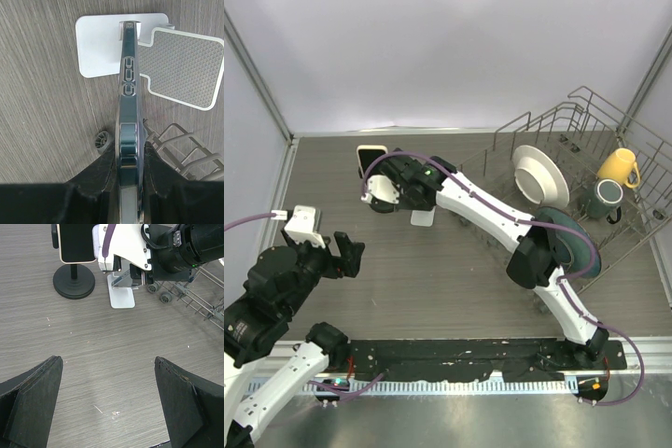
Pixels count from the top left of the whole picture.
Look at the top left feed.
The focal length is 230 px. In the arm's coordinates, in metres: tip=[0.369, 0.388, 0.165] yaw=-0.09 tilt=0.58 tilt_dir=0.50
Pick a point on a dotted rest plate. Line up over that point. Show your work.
Dotted rest plate: pixel (184, 69)
Going straight down, the gripper lands at: (74, 71)
Gap right in the picture: about 0.073 m
Gap up in the picture: about 0.024 m
Picture right, in the arm's axes = (cos(yaw), sin(yaw)) = (cos(-0.09), sin(-0.09)) = (0.996, -0.090)
Picture up, in the arm's axes = (-sin(yaw), cos(yaw)) = (0.090, 0.996)
Move = gap right * picture right + gap up * picture up = 0.073 * (0.996, -0.090) + 0.024 * (0.090, 0.996) = (0.075, 0.017) m
Target = tip + move = (0.369, 0.388) + (0.075, 0.017) = (0.444, 0.405) m
Length of the move = sqrt(0.075^2 + 0.017^2) = 0.077 m
Already lined up (within 0.02 m)? 0.077 >= 0.02, so no
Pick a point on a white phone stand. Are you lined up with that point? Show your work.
White phone stand: pixel (99, 42)
Going straight down, the gripper lands at: (74, 71)
Gap right in the picture: about 0.029 m
Gap up in the picture: about 0.031 m
Picture right, in the arm's axes = (cos(yaw), sin(yaw)) = (cos(-0.09), sin(-0.09)) = (0.996, -0.090)
Picture up, in the arm's axes = (-sin(yaw), cos(yaw)) = (0.090, 0.996)
Move = gap right * picture right + gap up * picture up = 0.029 * (0.996, -0.090) + 0.031 * (0.090, 0.996) = (0.032, 0.028) m
Target = tip + move = (0.369, 0.388) + (0.032, 0.028) = (0.401, 0.416) m
Length of the move = sqrt(0.032^2 + 0.028^2) = 0.043 m
Lined up (within 0.02 m)? 0.043 >= 0.02, so no
